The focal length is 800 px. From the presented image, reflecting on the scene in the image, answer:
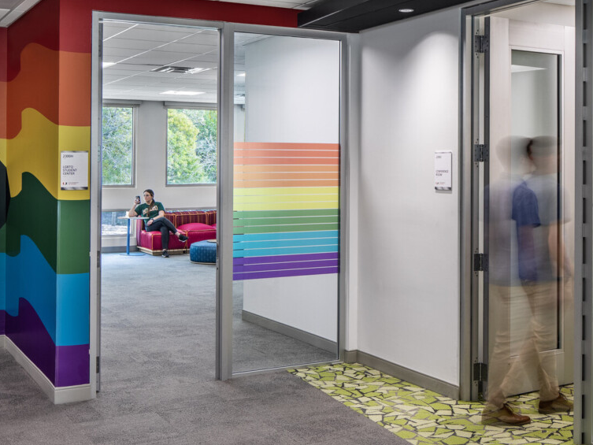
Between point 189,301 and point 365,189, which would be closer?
point 365,189

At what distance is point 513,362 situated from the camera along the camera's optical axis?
4.64 meters

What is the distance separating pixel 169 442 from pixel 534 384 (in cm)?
226

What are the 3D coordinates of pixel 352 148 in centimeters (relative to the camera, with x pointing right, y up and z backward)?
(39, 52, -559)

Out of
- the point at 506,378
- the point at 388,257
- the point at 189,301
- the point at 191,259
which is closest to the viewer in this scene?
the point at 506,378

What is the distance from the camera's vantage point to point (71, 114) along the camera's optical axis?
4.73 meters

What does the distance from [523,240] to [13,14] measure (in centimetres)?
370

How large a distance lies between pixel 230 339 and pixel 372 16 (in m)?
2.26

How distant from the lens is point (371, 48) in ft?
17.9

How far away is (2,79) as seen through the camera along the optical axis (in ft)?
19.9

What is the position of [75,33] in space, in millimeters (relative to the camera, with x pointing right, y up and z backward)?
(-1296, 1108, -4696)

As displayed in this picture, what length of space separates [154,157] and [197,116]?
1128 millimetres

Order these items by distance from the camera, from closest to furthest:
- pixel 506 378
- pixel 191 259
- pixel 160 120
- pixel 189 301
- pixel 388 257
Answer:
1. pixel 506 378
2. pixel 388 257
3. pixel 189 301
4. pixel 191 259
5. pixel 160 120

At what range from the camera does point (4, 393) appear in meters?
4.98

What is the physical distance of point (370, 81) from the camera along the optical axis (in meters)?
5.47

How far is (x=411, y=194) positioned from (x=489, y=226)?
2.01 feet

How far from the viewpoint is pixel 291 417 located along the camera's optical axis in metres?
4.48

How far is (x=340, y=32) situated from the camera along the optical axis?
5553 millimetres

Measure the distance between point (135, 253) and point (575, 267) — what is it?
32.9ft

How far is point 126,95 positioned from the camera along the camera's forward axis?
13.1 metres

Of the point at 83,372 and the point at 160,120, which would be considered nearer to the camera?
the point at 83,372

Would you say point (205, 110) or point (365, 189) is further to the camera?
point (205, 110)

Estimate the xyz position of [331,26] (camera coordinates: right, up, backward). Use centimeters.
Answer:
(23, 130, -532)
